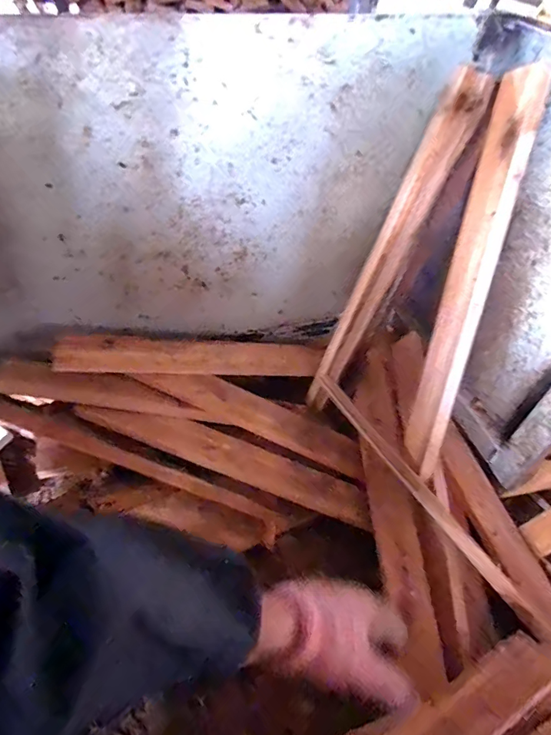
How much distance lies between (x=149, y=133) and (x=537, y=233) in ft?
1.44

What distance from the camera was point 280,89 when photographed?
0.46 meters

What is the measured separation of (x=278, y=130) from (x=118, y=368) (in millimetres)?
364

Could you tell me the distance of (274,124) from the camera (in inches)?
19.14

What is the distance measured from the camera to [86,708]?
24.3 centimetres

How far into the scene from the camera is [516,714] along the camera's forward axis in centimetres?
43.0

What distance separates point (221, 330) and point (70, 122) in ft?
1.10

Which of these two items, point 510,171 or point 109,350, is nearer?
point 510,171

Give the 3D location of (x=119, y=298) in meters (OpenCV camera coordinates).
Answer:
(-0.213, -0.093, 0.592)

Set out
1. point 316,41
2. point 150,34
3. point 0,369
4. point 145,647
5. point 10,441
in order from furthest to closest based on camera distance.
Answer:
point 10,441
point 0,369
point 316,41
point 150,34
point 145,647

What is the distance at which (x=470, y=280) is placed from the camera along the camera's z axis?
512 mm

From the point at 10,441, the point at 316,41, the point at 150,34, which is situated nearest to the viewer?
the point at 150,34

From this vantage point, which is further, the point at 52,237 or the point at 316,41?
the point at 52,237

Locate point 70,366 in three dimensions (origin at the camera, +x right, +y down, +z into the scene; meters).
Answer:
(-0.272, -0.001, 0.577)

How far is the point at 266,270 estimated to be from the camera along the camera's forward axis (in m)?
0.63

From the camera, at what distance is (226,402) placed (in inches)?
25.06

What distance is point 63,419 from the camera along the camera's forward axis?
59.1 centimetres

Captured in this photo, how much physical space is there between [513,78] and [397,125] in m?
0.12

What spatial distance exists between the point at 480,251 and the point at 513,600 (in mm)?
417

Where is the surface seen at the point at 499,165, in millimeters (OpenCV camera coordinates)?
(246, -222, 477)

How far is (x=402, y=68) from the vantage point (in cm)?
48.3

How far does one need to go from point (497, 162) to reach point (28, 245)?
545mm

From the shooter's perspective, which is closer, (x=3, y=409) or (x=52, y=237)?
(x=52, y=237)
